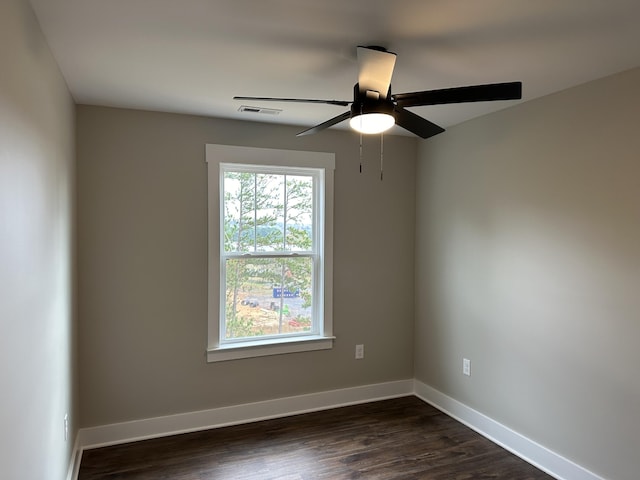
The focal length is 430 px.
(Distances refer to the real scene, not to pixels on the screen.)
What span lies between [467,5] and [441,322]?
8.66 ft

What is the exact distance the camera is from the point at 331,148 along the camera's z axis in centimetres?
366

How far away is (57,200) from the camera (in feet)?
7.30

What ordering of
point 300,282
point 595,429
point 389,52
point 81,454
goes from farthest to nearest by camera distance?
point 300,282 → point 81,454 → point 595,429 → point 389,52

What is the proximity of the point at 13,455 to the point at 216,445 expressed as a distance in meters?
1.80

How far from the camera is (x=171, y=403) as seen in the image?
10.5 feet

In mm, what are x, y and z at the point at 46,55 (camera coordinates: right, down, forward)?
(-1247, -841, 1964)

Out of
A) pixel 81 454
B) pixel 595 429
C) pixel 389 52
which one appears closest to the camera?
pixel 389 52

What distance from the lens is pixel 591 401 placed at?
2.47 m

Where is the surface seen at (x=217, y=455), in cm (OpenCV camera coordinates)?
(-69, 145, 289)

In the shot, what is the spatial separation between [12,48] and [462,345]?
10.8ft

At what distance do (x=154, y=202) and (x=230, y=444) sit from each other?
1.81 m

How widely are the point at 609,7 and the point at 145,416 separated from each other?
3554mm

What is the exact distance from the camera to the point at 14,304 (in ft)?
4.71

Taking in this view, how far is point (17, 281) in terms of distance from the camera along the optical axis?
147cm

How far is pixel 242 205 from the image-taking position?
3.44 m

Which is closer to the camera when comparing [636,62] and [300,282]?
[636,62]

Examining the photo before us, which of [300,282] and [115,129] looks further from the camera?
[300,282]

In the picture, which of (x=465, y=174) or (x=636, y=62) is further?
(x=465, y=174)

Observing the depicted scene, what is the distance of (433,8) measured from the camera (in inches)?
64.8

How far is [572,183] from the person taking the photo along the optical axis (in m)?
2.57

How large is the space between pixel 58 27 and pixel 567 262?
9.55ft

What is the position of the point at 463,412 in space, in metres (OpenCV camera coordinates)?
(1.14, 1.36, 3.41)
